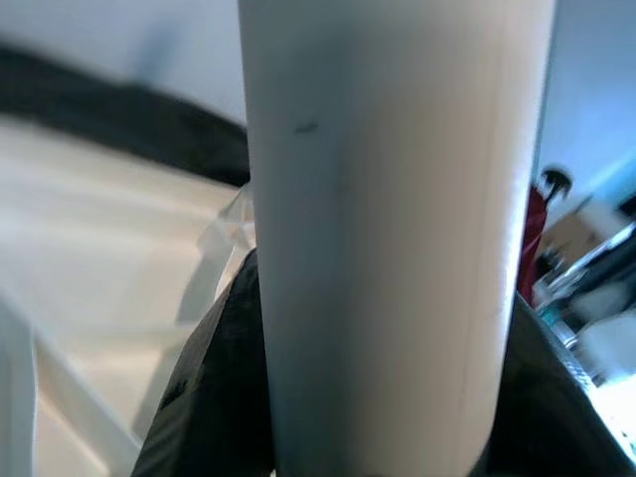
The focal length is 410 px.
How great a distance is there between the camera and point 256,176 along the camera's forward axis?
0.063 meters

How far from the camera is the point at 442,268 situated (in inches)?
2.15

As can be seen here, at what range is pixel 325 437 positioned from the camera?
57 millimetres

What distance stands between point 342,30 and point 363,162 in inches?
0.63

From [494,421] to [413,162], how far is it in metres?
0.041

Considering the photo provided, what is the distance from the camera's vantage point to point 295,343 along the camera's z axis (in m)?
0.056

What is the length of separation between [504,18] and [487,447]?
58 mm

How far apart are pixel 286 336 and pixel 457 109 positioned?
37 millimetres

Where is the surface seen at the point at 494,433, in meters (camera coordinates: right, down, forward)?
(0.026, 0.029, 0.060)

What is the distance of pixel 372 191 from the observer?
5.3 cm

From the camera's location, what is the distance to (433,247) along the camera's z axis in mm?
54

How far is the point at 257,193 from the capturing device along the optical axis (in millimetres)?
63

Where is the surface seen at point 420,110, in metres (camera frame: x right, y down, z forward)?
(0.012, -0.016, 0.050)

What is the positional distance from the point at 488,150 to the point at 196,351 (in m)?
0.051

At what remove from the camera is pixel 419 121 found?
50 mm

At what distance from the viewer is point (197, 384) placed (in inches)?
2.25

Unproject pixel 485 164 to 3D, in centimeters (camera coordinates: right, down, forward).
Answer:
(2.1, -1.0, 5.3)
